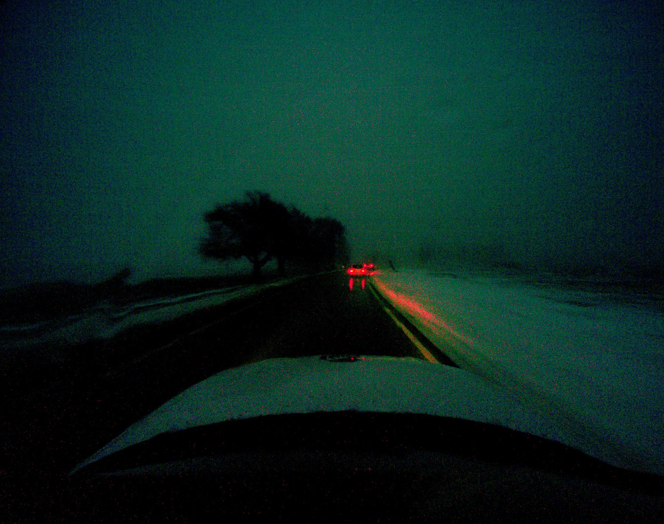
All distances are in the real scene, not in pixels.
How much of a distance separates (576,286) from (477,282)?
204 inches

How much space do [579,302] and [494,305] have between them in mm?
3569

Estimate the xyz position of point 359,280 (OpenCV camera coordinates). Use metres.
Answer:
(2.38, 2.03, 26.11)

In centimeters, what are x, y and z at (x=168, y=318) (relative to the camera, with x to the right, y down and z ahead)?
(-466, 159, 687)

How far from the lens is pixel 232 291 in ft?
46.8

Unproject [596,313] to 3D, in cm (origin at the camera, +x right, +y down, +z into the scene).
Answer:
(769, 155, 736)

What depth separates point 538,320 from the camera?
6607 millimetres

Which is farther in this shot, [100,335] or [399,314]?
[399,314]

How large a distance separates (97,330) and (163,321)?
1.30 metres

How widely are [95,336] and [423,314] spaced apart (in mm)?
7611

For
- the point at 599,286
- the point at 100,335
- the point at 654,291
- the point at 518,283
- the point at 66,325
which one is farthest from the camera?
the point at 518,283

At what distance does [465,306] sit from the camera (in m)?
8.24

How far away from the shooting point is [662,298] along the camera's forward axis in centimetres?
962

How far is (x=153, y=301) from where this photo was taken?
12.2 metres

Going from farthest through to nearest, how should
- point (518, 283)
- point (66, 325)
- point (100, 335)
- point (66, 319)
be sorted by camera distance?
point (518, 283) → point (66, 319) → point (66, 325) → point (100, 335)

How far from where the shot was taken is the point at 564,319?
21.8 feet

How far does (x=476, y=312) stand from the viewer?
24.6 feet

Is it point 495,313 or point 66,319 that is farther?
point 66,319

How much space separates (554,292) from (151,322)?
16.6 metres

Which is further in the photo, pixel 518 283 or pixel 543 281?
pixel 543 281

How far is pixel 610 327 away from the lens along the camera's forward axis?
5929 millimetres

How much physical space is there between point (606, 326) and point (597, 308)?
2.83m

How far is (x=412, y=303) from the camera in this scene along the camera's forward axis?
8.54 m
